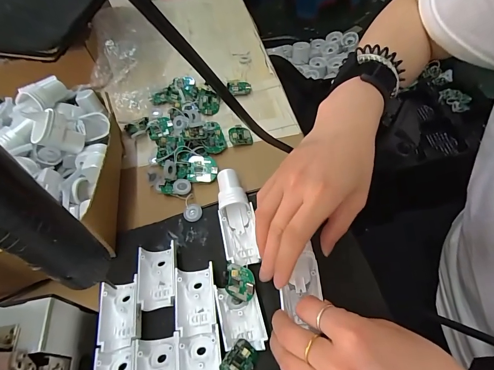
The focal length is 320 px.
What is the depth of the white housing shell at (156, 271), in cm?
29.7
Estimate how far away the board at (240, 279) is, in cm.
27.2
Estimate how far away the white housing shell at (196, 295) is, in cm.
27.9
